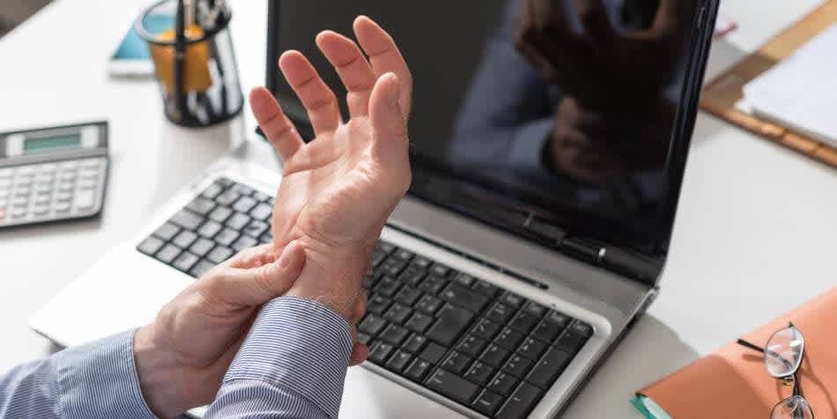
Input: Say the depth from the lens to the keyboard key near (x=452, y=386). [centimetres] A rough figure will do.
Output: roughly 118 centimetres
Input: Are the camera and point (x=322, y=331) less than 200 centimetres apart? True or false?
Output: true
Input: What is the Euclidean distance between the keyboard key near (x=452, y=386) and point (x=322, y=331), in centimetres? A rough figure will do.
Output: roughly 13 centimetres
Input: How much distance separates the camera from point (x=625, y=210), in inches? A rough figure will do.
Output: roughly 49 inches
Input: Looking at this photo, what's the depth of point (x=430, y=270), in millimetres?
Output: roughly 1266 millimetres
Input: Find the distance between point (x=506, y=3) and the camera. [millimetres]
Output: roughly 1226 millimetres
